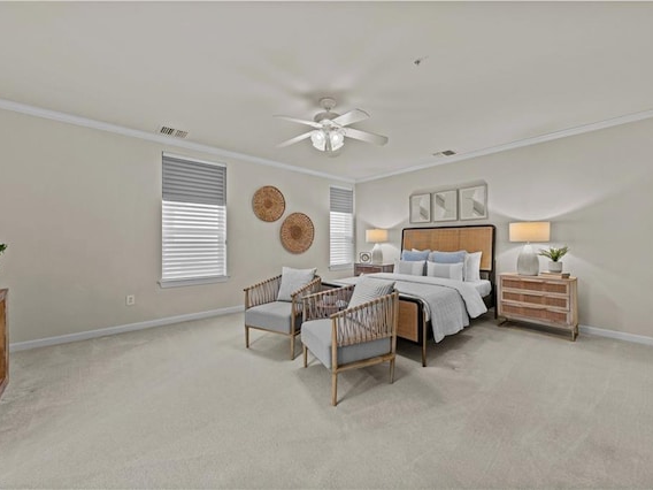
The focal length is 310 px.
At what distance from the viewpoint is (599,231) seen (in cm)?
389

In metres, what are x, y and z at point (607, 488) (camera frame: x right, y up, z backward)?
(1.41, -1.22, -1.54)

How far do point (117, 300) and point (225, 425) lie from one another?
9.26ft

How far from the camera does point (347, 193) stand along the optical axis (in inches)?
275

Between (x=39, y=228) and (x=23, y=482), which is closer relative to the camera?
(x=23, y=482)

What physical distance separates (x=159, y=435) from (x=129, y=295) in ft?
8.75

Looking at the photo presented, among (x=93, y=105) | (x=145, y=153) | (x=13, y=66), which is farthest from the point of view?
(x=145, y=153)

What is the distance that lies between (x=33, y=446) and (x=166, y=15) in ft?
9.19

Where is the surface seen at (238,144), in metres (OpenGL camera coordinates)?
(-1.31, 1.50, -4.62)

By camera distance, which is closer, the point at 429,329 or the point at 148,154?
the point at 429,329

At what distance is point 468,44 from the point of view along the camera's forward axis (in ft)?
7.52

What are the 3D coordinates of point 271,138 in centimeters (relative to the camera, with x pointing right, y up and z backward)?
(-77, 150, -436)

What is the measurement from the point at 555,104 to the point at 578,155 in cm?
118

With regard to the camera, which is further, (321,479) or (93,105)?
(93,105)

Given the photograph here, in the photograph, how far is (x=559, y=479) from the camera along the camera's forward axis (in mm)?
1606

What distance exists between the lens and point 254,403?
7.78ft

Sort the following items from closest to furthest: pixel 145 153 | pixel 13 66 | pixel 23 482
pixel 23 482
pixel 13 66
pixel 145 153

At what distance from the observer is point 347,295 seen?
11.9 ft

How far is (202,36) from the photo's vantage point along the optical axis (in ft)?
7.27

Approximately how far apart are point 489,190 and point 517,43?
297 centimetres

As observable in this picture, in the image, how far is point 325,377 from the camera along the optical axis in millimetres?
2761

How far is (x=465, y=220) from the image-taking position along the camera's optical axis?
17.2ft

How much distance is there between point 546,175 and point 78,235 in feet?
20.1
